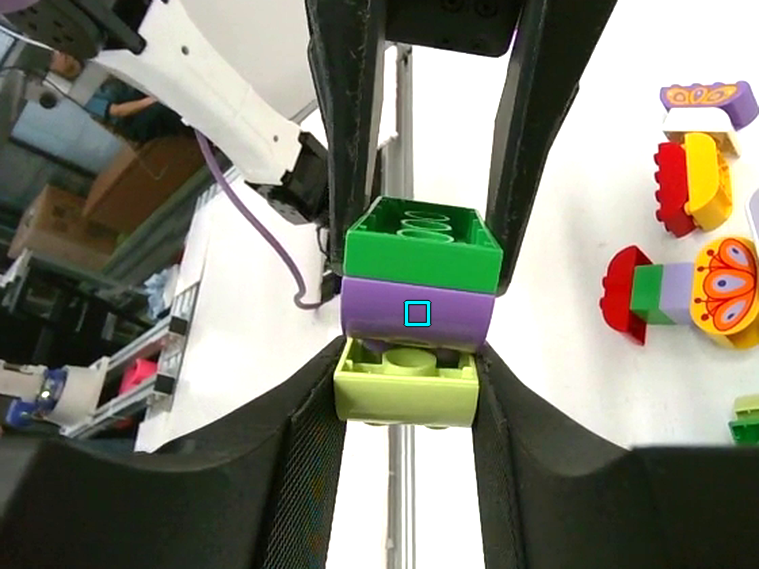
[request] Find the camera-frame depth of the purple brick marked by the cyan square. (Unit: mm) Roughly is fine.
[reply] Somewhere near 111 mm.
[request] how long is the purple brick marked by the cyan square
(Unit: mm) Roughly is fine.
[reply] Best guess, 31 mm.
